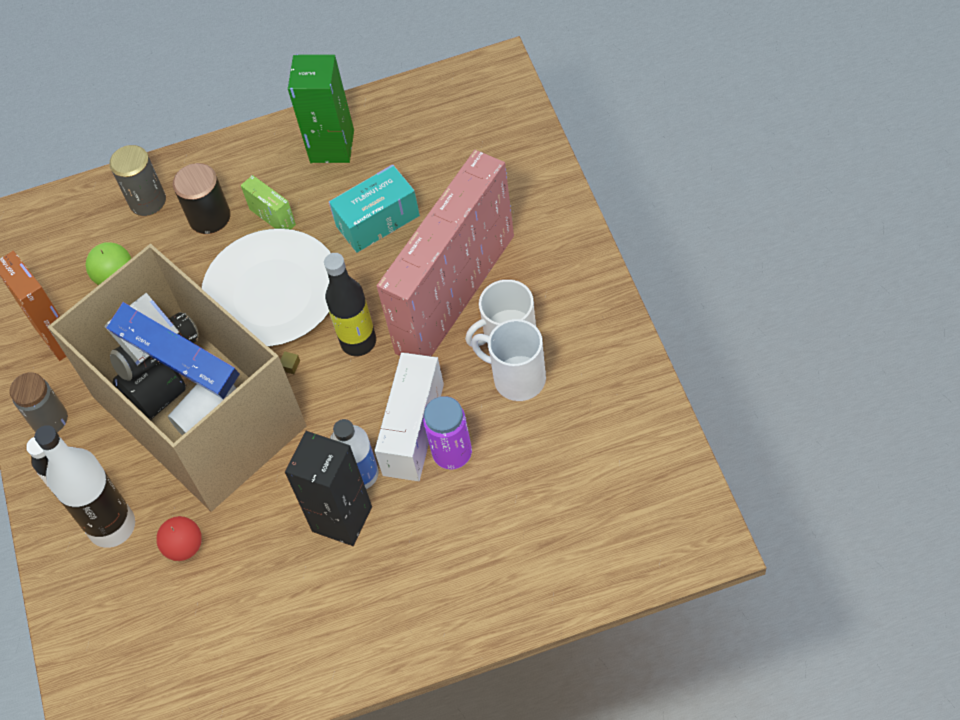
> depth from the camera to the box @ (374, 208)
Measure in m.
2.49 m
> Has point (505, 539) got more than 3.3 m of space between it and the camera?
nope
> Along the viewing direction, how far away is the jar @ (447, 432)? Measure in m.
2.21 m
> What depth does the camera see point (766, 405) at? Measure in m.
3.06 m
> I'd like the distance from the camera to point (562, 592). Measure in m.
2.20 m
